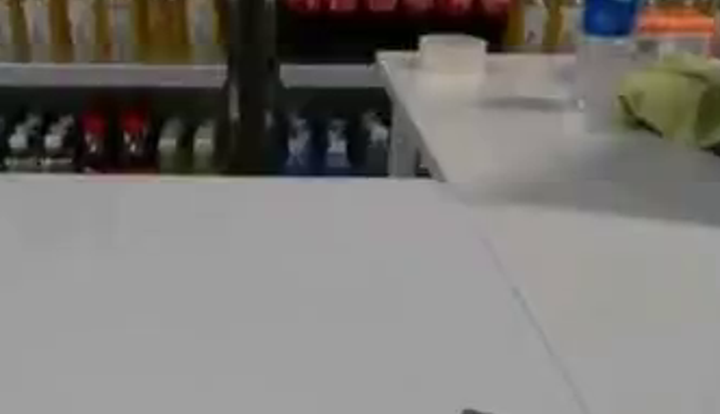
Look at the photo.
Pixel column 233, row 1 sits 1227 mm from the camera.
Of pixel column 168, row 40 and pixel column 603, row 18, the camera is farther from pixel column 168, row 40.
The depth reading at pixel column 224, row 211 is 577 mm.
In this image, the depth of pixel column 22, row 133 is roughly 1410 mm.
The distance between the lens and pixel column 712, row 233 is 598 mm.
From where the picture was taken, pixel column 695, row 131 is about 821 mm away.
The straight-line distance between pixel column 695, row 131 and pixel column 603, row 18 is 174 mm.
